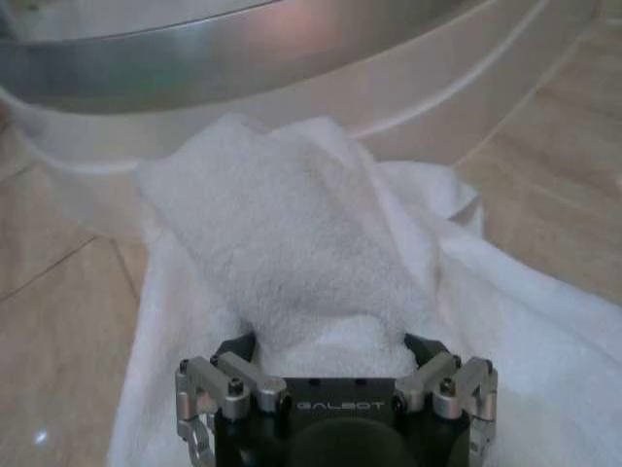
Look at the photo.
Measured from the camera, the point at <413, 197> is 13.7 in away.
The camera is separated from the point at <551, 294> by 10.6 in.
